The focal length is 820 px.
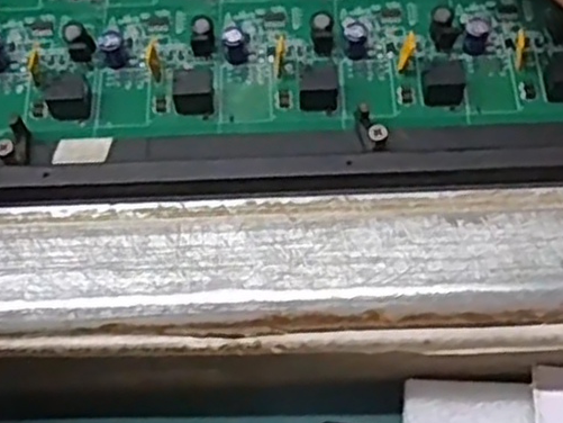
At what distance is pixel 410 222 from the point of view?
29.1 cm

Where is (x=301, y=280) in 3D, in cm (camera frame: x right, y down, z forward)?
(0.7, 2.4, 28.2)

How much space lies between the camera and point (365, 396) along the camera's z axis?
321 mm

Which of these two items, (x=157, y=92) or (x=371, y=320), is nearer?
(x=371, y=320)

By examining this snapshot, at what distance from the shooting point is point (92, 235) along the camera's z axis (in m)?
0.294

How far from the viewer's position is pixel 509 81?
13.14 inches

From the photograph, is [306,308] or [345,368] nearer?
[306,308]

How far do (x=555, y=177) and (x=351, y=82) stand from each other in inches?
3.51

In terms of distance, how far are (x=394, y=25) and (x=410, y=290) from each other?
0.127m

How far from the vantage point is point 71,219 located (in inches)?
11.85

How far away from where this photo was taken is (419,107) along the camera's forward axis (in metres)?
0.329

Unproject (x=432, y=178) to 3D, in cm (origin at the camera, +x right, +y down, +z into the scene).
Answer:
(5.7, -1.2, 30.8)

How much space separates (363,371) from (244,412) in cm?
5.0

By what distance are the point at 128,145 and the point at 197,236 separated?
0.056m

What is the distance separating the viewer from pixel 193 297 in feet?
0.921

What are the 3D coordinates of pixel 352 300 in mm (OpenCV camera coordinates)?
(24, 30, 279)

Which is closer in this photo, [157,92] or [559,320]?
[559,320]

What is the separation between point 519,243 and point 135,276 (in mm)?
135

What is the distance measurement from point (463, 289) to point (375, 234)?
3.6 cm

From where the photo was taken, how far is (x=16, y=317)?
0.284 m

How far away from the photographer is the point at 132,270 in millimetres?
287
